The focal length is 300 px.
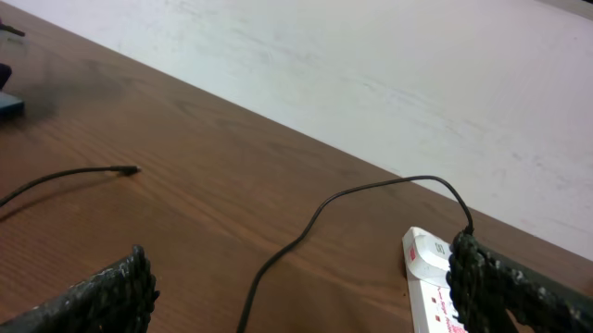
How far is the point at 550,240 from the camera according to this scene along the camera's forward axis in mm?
595

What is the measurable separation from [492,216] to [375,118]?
1.028 feet

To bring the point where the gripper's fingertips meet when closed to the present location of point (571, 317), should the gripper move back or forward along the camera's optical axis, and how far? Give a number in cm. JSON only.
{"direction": "back", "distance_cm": 3.8}

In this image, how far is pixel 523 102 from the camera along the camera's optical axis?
19.95 inches

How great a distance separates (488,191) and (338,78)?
0.37 metres

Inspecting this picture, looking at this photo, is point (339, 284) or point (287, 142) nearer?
point (339, 284)

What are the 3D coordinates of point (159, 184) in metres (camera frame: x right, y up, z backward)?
(-0.160, -0.024, -0.359)

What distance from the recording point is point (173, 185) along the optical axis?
0.36 metres

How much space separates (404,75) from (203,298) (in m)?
0.48

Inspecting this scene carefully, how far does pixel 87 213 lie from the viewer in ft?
0.95

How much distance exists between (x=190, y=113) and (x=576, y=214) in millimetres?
744

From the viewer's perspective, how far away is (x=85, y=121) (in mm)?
413

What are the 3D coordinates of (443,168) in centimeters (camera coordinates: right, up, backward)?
(29.4, -0.8, -58.9)

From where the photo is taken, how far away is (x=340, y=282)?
32.4 centimetres

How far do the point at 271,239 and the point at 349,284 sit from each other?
0.10 metres

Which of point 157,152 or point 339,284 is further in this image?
point 157,152

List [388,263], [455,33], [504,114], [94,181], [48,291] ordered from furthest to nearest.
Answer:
[504,114] → [455,33] → [388,263] → [94,181] → [48,291]

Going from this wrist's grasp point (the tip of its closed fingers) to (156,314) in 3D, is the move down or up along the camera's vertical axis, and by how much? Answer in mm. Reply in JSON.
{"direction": "down", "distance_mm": 82}

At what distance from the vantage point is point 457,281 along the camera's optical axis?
0.284ft

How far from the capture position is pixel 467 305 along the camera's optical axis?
8.2 cm

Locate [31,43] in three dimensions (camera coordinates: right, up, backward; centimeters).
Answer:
(-49.4, 23.0, -56.2)

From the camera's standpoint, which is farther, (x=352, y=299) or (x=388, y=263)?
(x=388, y=263)

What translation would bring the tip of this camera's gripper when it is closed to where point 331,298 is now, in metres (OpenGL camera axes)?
(0.038, -0.100, -0.208)

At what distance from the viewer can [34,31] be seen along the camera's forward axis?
0.61 m

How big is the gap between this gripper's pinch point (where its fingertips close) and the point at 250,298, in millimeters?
201

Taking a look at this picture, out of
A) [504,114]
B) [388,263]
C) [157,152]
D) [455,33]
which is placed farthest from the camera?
[504,114]

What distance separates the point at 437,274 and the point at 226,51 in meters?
0.53
